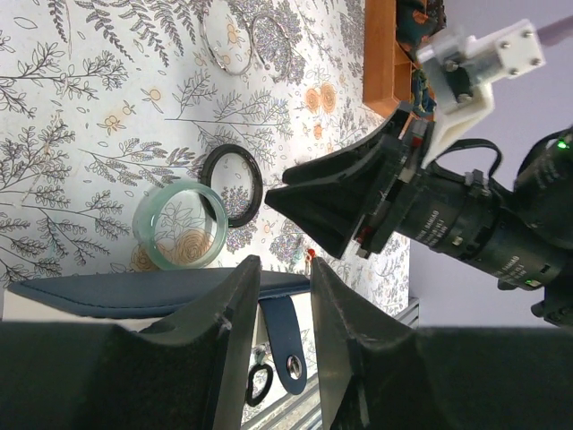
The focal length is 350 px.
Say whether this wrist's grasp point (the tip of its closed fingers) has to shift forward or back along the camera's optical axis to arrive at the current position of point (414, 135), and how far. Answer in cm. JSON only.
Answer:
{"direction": "forward", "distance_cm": 7.5}

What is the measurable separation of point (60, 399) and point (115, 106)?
0.800 feet

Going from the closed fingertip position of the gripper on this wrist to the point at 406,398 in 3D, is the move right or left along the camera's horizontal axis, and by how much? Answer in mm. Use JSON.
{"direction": "right", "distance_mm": 17}

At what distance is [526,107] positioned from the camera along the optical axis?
701mm

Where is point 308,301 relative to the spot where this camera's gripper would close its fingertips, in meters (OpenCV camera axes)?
(0.029, 0.084, 0.288)

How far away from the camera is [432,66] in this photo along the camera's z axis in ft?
0.61

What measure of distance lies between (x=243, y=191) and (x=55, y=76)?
0.574 feet

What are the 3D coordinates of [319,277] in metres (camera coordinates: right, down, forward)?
(0.010, 0.019, 0.117)

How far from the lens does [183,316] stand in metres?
0.08

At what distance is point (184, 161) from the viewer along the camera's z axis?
282 mm

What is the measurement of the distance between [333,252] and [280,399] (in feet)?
0.76

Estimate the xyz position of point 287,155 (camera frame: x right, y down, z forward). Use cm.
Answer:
(-0.1, -7.3, 39.5)

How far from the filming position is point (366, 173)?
8.77 inches

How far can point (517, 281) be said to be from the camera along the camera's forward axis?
9.22 inches

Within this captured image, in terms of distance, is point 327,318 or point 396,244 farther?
point 396,244

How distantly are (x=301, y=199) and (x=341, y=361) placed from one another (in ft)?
0.69

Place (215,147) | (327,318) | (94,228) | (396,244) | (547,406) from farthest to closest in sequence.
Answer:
1. (396,244)
2. (215,147)
3. (94,228)
4. (327,318)
5. (547,406)

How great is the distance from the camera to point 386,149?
204 millimetres

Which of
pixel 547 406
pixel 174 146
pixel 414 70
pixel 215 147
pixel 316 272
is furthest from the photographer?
pixel 414 70

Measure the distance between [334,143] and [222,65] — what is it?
21.3 centimetres

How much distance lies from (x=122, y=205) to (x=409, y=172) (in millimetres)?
191

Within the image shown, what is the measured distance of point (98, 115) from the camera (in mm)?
226

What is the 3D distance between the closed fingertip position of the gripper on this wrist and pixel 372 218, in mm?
123

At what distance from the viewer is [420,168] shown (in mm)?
210

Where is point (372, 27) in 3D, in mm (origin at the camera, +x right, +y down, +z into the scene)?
(132, -301, 541)

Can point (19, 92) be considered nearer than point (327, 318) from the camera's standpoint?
No

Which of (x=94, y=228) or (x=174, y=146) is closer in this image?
(x=94, y=228)
